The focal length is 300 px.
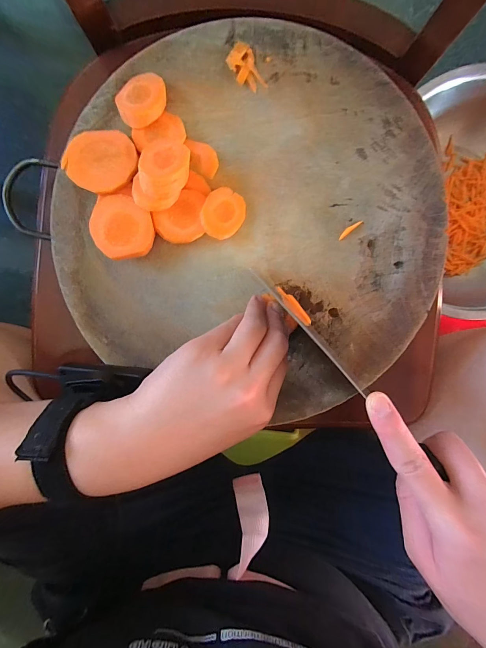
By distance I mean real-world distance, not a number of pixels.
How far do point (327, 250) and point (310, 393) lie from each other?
0.430 ft

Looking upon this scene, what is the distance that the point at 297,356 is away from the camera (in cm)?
27.9

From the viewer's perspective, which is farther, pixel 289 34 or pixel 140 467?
pixel 289 34

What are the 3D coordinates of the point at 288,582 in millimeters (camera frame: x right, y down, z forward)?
(43, 246, 291)

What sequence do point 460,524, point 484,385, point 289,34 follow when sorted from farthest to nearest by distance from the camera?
point 484,385 → point 289,34 → point 460,524

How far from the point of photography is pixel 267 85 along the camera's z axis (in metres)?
0.26

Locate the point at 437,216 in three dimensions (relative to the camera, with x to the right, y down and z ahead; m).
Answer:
(0.172, -0.095, 0.269)

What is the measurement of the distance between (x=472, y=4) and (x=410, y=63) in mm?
54

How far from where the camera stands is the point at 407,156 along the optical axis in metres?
0.26

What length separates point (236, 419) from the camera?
0.632 ft

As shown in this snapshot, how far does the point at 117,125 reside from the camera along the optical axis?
0.26 metres

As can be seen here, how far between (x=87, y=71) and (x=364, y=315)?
0.36m

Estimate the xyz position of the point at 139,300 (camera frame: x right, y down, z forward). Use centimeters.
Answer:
(-9.3, -2.1, 27.3)

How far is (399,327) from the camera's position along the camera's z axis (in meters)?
0.28

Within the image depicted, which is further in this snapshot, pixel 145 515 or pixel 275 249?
pixel 145 515

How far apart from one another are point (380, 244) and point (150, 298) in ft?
0.69

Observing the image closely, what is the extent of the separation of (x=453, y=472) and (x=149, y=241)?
0.916 ft

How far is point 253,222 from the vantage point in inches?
10.61

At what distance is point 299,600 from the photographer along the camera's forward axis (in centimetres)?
27.6

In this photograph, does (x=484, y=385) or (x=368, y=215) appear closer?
(x=368, y=215)

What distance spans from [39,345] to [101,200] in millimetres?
173

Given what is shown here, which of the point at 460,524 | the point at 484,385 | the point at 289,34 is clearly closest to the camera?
the point at 460,524

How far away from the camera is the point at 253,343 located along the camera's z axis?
0.21m
